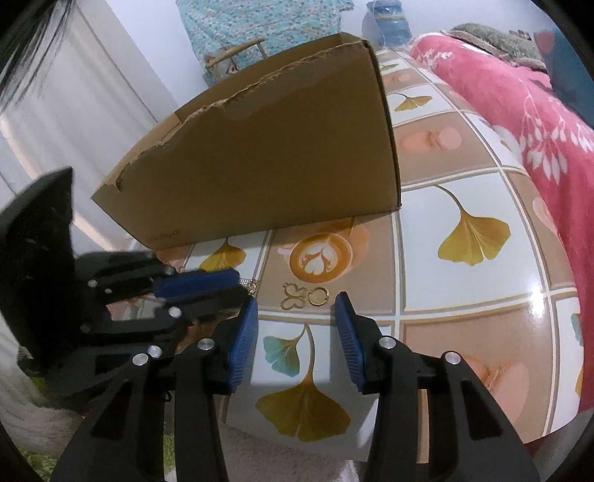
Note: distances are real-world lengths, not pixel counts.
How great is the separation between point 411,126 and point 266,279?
0.20 metres

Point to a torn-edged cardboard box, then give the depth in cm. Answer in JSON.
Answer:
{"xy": [278, 159], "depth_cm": 12.8}

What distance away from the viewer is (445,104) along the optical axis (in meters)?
0.18

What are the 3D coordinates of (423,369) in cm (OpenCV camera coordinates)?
(4.7, 4.5, 6.4)

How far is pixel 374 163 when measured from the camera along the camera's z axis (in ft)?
0.40

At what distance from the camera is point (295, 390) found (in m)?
0.11

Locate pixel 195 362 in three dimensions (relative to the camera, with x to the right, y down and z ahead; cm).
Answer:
(-3.4, 4.0, 6.6)

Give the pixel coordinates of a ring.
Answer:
(318, 297)

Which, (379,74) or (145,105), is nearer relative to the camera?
(379,74)

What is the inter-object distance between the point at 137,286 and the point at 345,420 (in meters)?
0.15

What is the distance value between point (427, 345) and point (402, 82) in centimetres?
34.5

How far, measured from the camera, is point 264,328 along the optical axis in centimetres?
13.8

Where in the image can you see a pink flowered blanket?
[520,111]

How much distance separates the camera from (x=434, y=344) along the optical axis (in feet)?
0.30

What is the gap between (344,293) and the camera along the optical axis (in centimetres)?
12.0

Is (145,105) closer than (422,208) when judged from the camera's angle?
No

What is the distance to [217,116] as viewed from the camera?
104mm

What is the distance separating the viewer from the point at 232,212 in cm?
17.6

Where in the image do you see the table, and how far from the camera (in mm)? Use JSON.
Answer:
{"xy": [464, 289], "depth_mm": 97}

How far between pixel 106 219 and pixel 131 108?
0.83 meters

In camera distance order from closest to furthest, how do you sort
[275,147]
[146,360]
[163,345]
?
[146,360]
[163,345]
[275,147]
